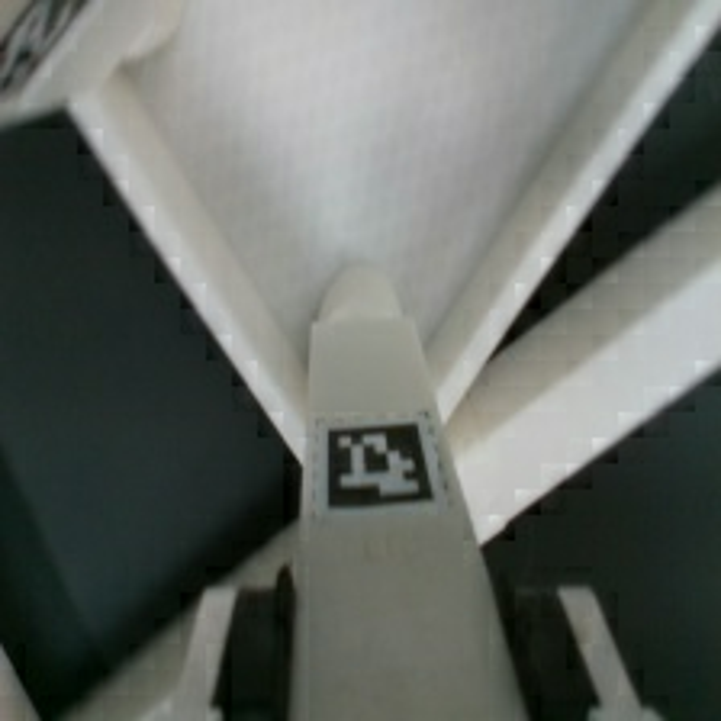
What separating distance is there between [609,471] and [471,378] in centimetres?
7.4

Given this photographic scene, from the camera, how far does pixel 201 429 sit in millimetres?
199

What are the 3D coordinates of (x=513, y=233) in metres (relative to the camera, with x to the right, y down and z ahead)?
(0.052, -0.024, 0.178)

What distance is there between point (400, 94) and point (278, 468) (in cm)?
9.4

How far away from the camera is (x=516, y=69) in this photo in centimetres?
17.0

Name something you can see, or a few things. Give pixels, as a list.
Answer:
- tagged leg [381,532]

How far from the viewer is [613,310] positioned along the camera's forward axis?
17.5 centimetres

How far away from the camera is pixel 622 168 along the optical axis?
182 mm

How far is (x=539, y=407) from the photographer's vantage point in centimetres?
17.0

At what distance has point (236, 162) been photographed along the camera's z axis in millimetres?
175

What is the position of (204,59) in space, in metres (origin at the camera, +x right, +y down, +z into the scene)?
(-0.053, -0.055, 0.169)

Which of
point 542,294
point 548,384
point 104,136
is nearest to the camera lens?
point 104,136

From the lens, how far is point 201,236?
16.8cm

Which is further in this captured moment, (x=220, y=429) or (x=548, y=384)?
(x=220, y=429)

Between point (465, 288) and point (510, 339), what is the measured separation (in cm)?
2.4

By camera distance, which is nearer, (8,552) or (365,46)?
(365,46)

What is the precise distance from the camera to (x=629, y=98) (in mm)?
172

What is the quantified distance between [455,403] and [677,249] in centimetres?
8.2
